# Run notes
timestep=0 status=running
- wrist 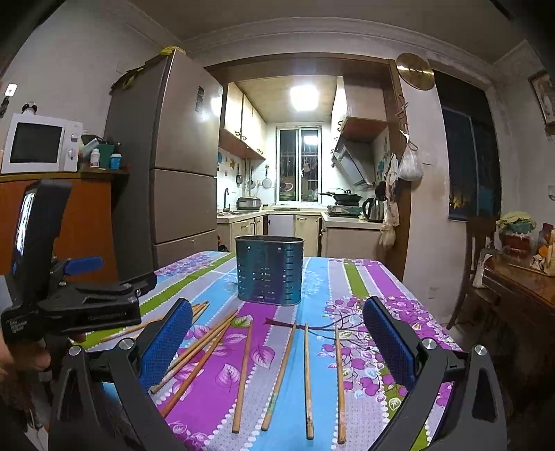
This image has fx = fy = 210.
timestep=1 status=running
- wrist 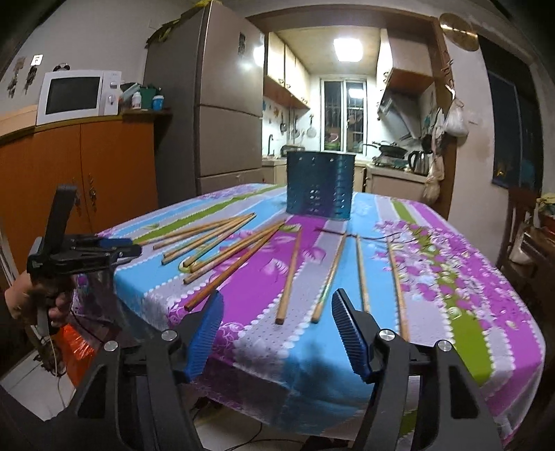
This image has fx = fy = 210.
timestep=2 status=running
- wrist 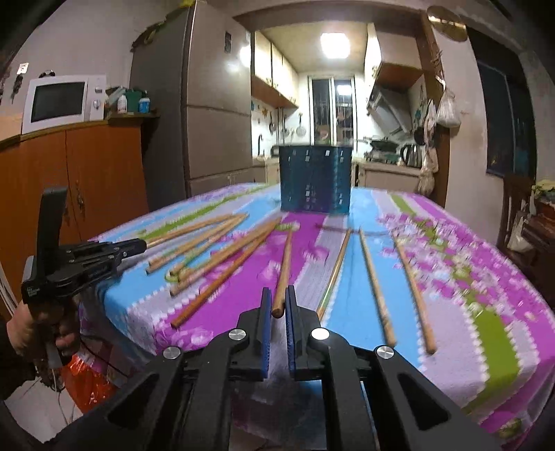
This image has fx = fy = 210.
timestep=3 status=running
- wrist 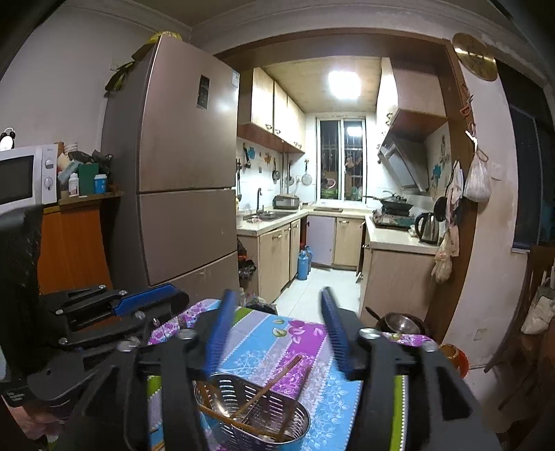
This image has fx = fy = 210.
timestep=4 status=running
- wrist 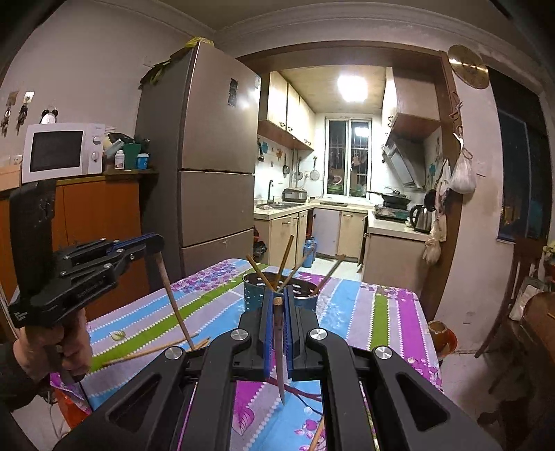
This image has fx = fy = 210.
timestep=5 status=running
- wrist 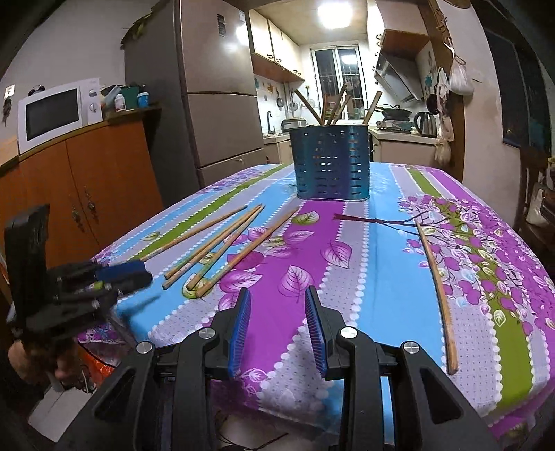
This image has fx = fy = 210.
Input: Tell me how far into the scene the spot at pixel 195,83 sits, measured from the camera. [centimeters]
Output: ~70.4 centimetres
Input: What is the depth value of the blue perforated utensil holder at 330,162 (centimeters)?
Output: ~35.4 centimetres
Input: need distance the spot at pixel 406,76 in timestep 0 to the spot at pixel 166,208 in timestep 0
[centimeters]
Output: ~186.9 centimetres
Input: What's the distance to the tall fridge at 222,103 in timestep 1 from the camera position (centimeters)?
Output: ~89.6 centimetres
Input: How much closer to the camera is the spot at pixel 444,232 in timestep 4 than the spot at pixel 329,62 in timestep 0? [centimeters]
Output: 19.5 centimetres
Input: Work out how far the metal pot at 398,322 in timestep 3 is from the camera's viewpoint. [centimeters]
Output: ~118.1 centimetres
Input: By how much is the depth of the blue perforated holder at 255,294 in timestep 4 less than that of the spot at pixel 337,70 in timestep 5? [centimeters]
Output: 216.4 centimetres
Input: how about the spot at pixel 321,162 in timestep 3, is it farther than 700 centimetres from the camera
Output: no
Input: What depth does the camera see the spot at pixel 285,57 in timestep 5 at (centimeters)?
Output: ~196.6 centimetres
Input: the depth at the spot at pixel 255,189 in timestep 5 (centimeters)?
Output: ~51.1 centimetres
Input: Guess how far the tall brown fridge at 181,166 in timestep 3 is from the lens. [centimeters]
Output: ~75.6 centimetres
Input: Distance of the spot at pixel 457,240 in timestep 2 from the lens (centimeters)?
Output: ~26.1 centimetres
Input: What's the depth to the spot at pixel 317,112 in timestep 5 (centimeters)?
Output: ~297.7 centimetres
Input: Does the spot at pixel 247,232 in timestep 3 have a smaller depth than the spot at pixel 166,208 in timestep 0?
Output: no
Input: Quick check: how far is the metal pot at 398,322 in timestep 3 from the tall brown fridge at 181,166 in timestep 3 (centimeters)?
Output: ~153.3 centimetres
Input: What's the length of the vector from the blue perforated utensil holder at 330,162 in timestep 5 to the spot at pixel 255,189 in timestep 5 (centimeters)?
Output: ~21.5 centimetres
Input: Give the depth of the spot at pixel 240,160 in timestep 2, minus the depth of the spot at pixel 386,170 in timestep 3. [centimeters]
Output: -149.2 centimetres
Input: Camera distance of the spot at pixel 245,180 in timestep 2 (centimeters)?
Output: ~126.9 centimetres
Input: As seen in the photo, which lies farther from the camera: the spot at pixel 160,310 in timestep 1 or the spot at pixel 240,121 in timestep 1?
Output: the spot at pixel 240,121 in timestep 1
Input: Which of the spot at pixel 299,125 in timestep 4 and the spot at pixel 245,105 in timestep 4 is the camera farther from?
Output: the spot at pixel 299,125 in timestep 4
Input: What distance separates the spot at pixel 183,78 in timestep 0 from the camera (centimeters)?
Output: ~83.6 centimetres
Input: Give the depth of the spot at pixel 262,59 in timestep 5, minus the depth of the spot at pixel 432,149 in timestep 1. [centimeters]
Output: 49.2 centimetres
